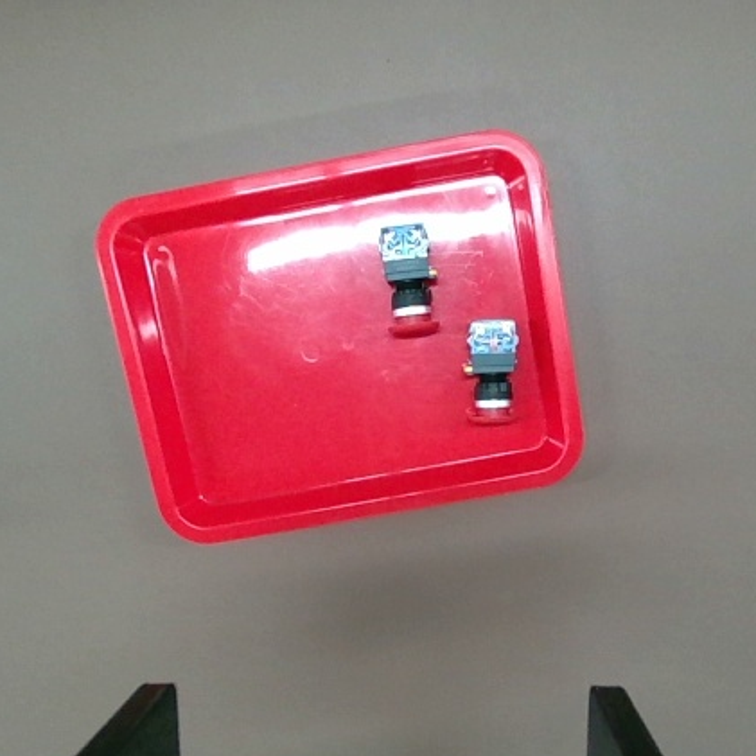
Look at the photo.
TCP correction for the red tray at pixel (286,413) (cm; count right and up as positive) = -10.4, 4.8
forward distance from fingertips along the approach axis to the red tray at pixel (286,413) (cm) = 39.5
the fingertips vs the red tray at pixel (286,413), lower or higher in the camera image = lower
